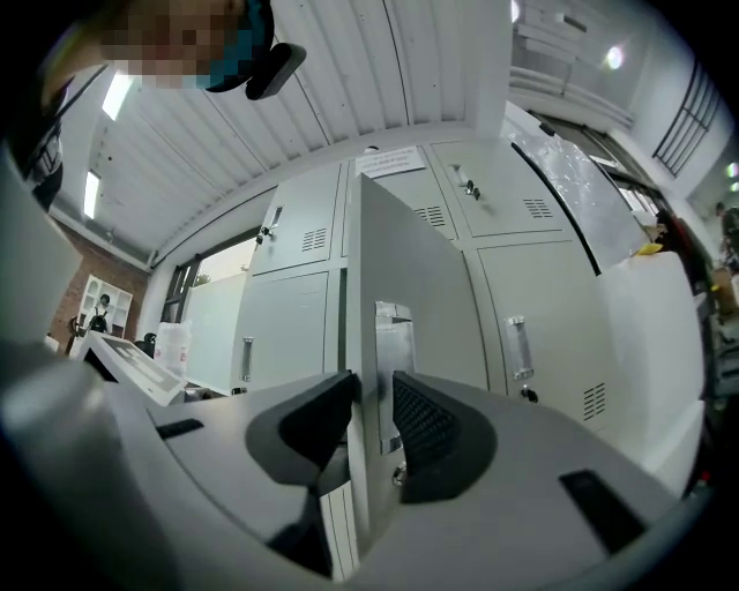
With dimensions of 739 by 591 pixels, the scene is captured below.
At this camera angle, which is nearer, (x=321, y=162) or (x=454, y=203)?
(x=454, y=203)

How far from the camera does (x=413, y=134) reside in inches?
44.09

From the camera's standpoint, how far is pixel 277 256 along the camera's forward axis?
45.5cm

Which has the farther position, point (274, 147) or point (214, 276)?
point (214, 276)

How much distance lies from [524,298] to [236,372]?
26.49 inches

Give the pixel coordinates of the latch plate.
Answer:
[393,335]

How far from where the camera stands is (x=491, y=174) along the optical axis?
0.383m

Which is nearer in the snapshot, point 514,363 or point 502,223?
point 514,363

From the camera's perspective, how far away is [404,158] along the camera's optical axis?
0.480m

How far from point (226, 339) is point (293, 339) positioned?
176.5 cm

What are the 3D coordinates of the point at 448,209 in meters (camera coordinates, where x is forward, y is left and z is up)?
(0.373, -0.178, 0.189)

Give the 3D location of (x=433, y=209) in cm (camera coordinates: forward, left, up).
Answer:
(38.2, -14.3, 19.1)

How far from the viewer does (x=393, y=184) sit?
44.6cm

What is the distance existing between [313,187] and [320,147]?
135.6 centimetres

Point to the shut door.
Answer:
(553, 299)

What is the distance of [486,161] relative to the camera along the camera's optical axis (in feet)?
1.330

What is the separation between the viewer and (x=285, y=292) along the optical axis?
1.314ft

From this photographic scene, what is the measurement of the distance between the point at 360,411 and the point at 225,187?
2.698 m

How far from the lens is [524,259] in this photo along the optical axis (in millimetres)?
288
